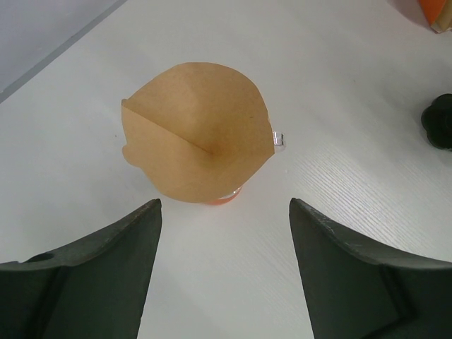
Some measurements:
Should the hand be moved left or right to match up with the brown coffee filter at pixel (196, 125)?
left

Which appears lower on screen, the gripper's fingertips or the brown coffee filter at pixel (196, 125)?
the gripper's fingertips

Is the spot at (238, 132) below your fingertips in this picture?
no

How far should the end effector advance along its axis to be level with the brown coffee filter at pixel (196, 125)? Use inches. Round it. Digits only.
4

